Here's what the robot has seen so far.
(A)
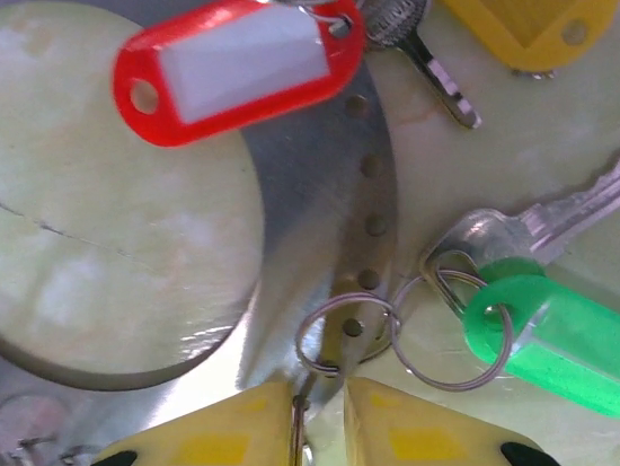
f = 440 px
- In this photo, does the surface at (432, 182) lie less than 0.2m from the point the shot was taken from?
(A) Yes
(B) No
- A
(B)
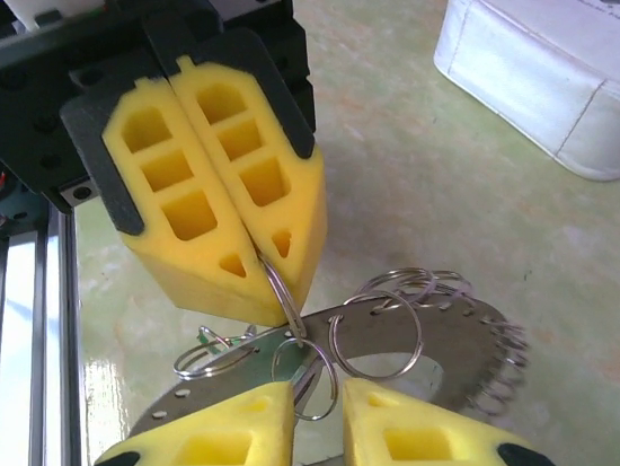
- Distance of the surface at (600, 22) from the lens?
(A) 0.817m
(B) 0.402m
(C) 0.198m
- B
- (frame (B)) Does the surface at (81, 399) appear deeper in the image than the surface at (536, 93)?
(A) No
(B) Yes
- A
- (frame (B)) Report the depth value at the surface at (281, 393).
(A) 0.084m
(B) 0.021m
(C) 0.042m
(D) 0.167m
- A
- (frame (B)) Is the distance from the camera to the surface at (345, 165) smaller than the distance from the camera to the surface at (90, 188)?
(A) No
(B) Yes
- A
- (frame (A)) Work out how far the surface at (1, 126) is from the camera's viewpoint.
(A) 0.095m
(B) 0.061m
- A
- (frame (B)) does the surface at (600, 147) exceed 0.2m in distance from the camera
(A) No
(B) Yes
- B
